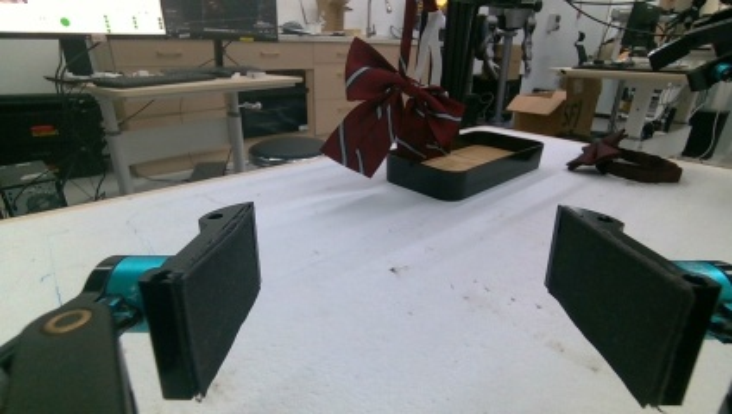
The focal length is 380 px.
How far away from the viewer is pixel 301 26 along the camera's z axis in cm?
281.9

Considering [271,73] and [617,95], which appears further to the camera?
[617,95]

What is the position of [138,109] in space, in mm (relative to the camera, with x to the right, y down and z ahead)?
(-1279, -549, 2093)

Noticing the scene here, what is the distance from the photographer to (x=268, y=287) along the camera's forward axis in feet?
0.746

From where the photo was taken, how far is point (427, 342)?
187 mm

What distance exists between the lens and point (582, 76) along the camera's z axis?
6.282 ft

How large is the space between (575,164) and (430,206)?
8.89 inches

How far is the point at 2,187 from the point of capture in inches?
48.38

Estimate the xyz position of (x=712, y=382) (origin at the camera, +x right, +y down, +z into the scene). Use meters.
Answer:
(0.157, 0.080, 0.170)

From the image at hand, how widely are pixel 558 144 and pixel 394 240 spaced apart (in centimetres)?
43.4

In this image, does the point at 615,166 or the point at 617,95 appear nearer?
the point at 615,166

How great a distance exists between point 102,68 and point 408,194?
234.6 cm

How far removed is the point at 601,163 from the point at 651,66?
0.151 m

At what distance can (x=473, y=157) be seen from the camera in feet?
1.540

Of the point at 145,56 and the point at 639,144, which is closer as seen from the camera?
the point at 639,144

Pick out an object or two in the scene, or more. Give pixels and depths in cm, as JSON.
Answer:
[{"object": "striped maroon bow", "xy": [389, 111], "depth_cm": 34.6}]

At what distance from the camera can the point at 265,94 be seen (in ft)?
8.623

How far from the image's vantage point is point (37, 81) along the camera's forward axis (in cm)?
226.0
